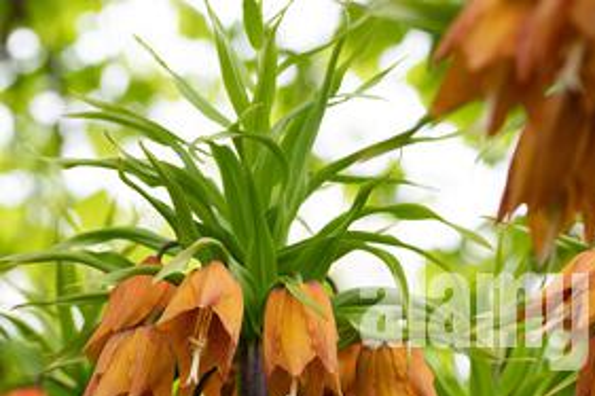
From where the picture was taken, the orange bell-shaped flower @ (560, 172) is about 83 cm away.
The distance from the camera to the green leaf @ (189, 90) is 116 cm.
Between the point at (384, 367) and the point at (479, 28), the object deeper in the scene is the point at (384, 367).
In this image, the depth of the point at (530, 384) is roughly 128 cm.
